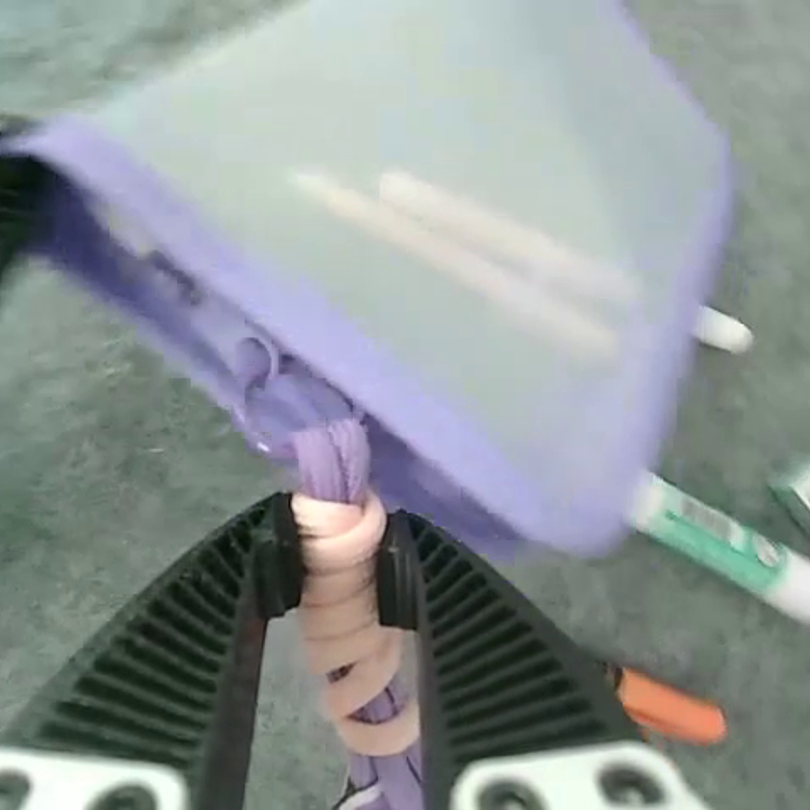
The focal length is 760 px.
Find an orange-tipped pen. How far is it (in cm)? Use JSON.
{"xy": [667, 711], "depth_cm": 26.1}
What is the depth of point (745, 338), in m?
0.277
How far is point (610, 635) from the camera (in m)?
0.273
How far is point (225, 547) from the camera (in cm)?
11.6
